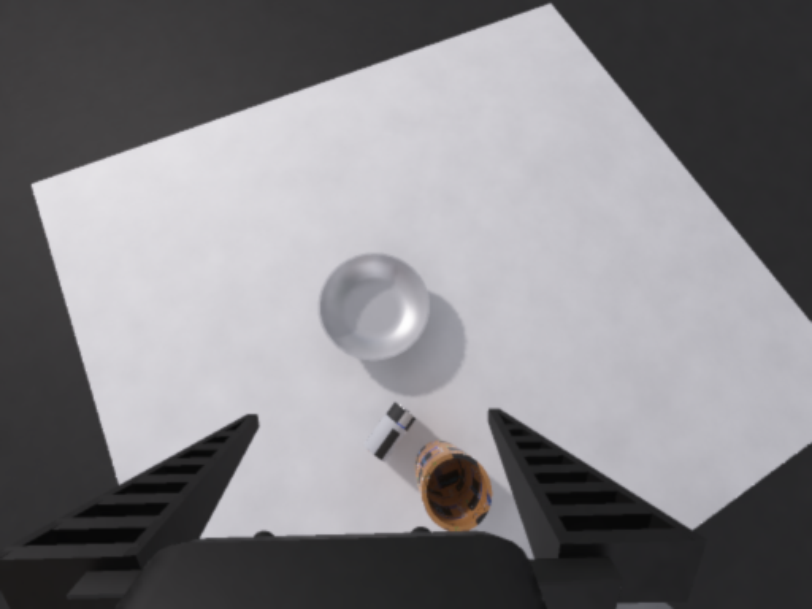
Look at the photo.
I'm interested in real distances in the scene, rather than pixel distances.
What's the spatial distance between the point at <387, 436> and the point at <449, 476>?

9.5 cm.

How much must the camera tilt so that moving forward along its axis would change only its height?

15°.

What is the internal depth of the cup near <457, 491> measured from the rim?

10.1 cm.

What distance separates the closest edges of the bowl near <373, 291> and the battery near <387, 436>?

5.3 cm.

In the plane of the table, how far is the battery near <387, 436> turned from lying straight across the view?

53°.

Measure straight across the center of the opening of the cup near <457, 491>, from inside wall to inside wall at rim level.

5.7 cm.

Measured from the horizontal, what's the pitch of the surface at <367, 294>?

1°.

